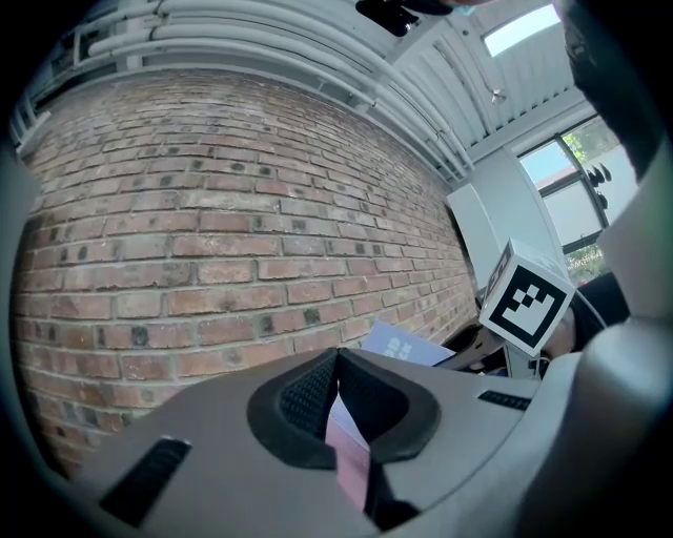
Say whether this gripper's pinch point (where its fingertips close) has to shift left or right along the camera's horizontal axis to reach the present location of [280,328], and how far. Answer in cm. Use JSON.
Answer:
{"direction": "left", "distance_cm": 12.8}

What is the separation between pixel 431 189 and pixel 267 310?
1.615m

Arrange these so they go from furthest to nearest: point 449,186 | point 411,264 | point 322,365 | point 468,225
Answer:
point 449,186 > point 468,225 > point 411,264 > point 322,365

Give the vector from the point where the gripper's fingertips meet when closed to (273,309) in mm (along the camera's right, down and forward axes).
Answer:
(-142, 31, 211)

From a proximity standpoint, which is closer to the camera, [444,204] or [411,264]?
[411,264]

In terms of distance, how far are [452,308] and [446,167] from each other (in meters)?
1.912

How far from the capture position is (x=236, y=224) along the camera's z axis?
320 millimetres

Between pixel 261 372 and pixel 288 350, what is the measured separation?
0.275m

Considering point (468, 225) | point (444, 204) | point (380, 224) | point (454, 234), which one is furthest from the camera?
point (444, 204)

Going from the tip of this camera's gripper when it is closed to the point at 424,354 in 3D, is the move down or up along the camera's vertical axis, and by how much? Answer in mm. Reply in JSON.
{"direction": "down", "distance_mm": 64}

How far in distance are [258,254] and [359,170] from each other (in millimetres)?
596

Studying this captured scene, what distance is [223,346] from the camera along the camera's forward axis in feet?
0.811

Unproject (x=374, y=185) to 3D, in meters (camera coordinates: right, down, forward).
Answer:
(0.179, -0.398, 0.683)

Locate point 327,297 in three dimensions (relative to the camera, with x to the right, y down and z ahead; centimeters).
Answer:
(-2.3, 7.0, 39.4)

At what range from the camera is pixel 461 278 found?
1023 mm

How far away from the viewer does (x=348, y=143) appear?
27.29 inches

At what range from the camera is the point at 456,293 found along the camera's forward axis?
0.895 meters

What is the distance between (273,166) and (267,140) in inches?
5.52

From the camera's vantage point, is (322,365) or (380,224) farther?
(380,224)

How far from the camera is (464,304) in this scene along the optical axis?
94.1 cm

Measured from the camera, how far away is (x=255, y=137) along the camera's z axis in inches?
15.97

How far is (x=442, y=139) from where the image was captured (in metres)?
1.247

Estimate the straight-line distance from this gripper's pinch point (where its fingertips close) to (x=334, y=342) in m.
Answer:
0.291

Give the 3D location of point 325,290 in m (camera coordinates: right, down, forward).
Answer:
(-0.029, 0.052, 0.397)

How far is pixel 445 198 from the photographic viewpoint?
4.863ft

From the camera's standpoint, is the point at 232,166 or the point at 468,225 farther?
the point at 468,225

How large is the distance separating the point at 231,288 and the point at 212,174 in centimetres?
30.3
